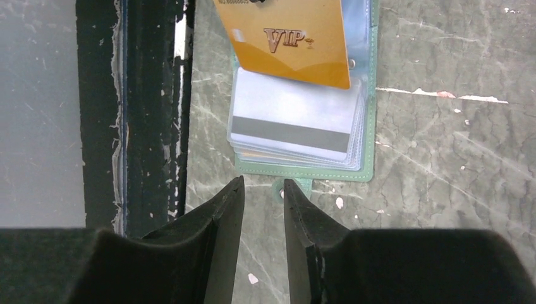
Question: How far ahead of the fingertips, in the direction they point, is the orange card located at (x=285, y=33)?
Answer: It's 6.3 centimeters.

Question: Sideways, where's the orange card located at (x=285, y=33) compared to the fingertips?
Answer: Looks like 1.2 centimeters right.

